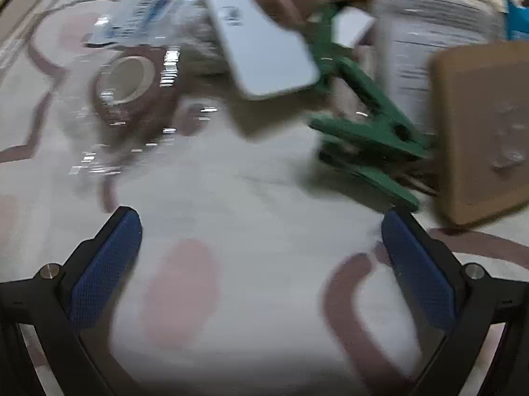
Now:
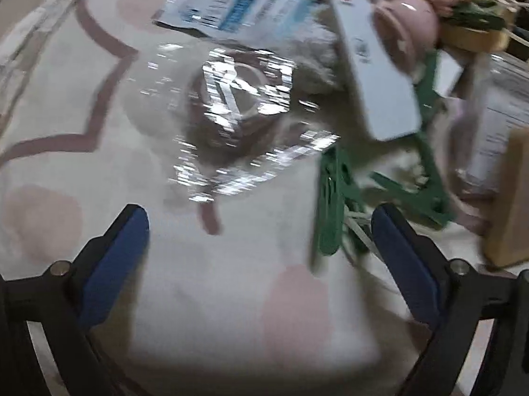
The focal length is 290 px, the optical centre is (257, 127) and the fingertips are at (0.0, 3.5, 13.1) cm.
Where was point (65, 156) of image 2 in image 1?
[10, 165]
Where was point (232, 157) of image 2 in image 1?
[121, 140]
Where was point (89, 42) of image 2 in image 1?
[33, 71]
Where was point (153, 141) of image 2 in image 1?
[72, 141]
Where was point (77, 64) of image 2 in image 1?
[24, 90]
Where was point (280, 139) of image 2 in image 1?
[178, 119]
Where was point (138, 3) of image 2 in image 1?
[73, 31]
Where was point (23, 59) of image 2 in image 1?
out of view
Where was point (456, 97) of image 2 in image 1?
[365, 45]
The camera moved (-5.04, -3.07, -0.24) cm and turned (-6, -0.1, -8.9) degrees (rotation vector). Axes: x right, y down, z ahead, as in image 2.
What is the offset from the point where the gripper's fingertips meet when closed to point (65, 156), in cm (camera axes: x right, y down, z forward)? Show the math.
Same point in image 1: (10, 165)
Lens distortion: too large to triangulate
Depth by eye ≈ 13.7 cm
Right of the camera ≈ -10.9 cm
Down from the camera ≈ 1.6 cm
From the fingertips = (right, down, depth) - fingertips = (-10.9, 1.6, 13.7) - (0.0, 3.5, 13.1) = (-10.9, -1.9, 0.6) cm
Is that point where the fingertips would close? no
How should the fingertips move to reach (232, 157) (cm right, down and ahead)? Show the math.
Same point in image 1: (121, 140)
Lens distortion: too large to triangulate
Depth by eye ≈ 13.8 cm
Right of the camera = (x - centre x) · depth / focal length = (232 - 257) · 13.8 / 290 = -1.2 cm
Down from the camera = (y - centre y) · depth / focal length = (157 - 127) · 13.8 / 290 = 1.4 cm
From the fingertips = (right, down, depth) - fingertips = (-1.2, 1.4, 13.8) - (0.0, 3.5, 13.1) = (-1.2, -2.1, 0.7) cm
Is that point where the fingertips would close? maybe
